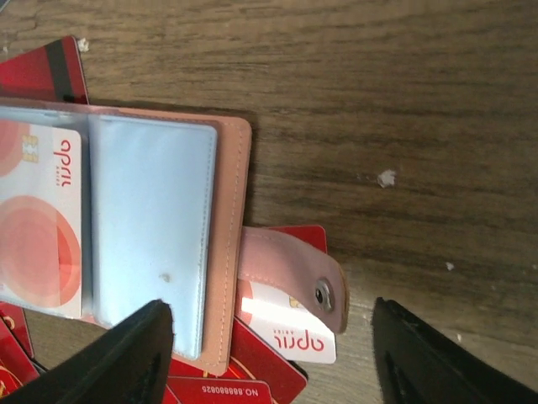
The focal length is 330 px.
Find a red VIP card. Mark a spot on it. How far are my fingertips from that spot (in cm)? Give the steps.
Where the fingertips would meet: pixel (272, 320), depth ≈ 9.5 cm
Red VIP card: pixel (45, 73), depth ≈ 15.2 cm
Ahead = object depth - fingertip depth = 15.2 - 9.5 = 5.7 cm
Right of the fingertips ≈ -10.5 cm
Down from the fingertips ≈ -9.4 cm
Straight-line distance = √(ahead² + right² + down²) = √(5.7² + (-10.5)² + (-9.4)²) = 15.2 cm
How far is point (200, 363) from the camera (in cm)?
13.8
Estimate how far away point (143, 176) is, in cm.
12.9
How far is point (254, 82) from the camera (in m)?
0.120
